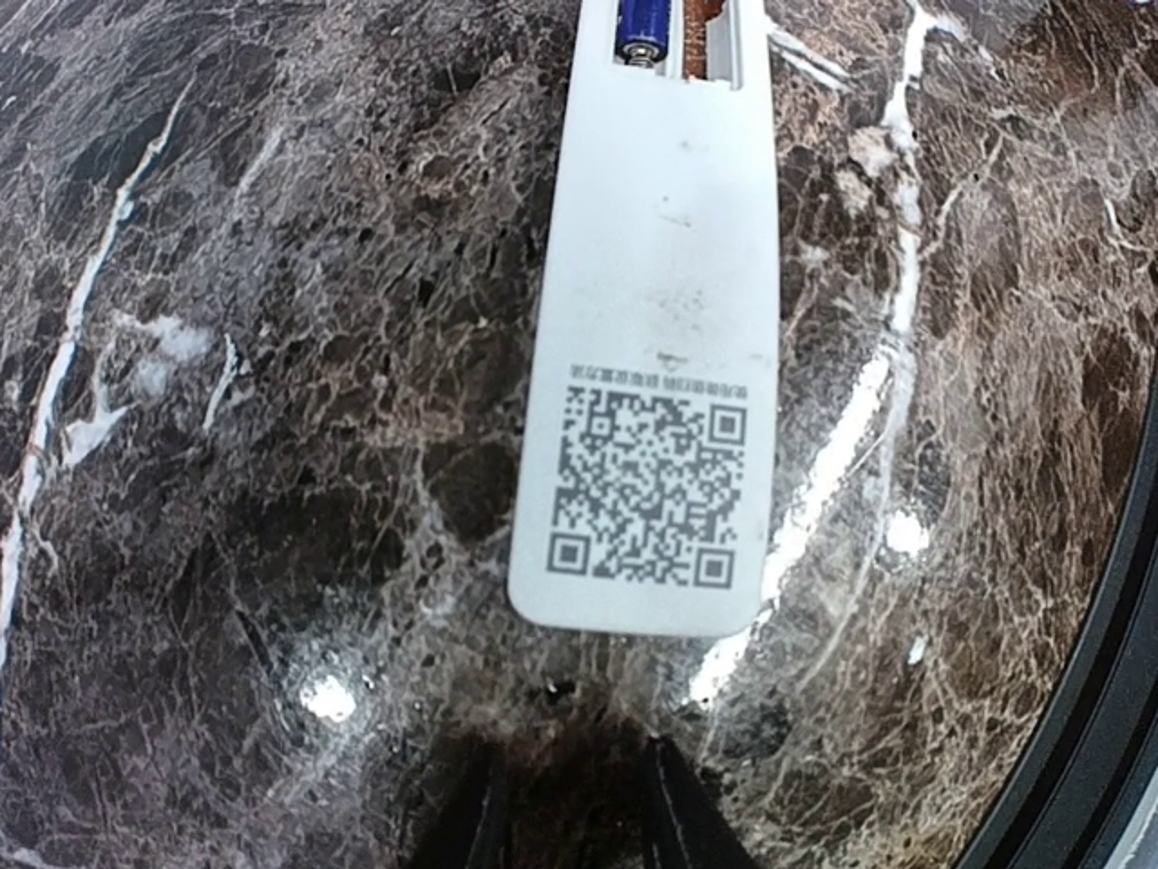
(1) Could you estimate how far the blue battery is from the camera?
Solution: That's 9.6 cm.
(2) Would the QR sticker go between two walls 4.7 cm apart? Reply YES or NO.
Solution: YES
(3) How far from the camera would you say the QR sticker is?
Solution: I'd estimate 8.2 cm.
